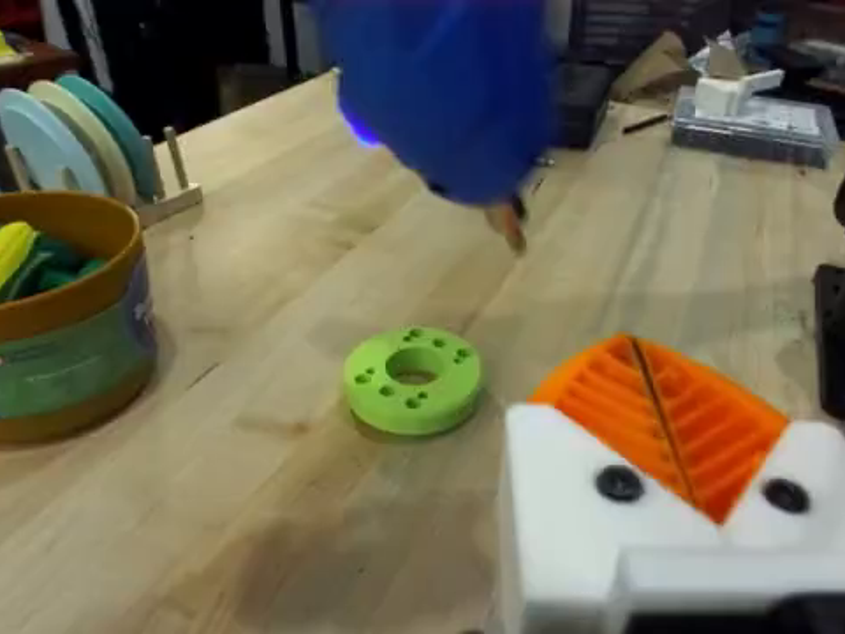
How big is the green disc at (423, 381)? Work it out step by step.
True size ≈ 8.3 cm
Endpoints: (345, 381), (481, 381)
Apparent size = 481 - 345 = 136 px
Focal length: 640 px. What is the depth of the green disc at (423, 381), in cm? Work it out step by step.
Depth = focal length × true size / apparent size = 640 × 8.3 / 136 = 39.1 cm
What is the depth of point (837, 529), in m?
0.11
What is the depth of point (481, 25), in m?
0.12
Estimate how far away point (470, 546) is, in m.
0.33
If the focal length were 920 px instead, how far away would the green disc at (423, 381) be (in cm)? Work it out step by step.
Depth = focal length × true size / apparent size = 920 × 8.3 / 136 = 56.1 cm
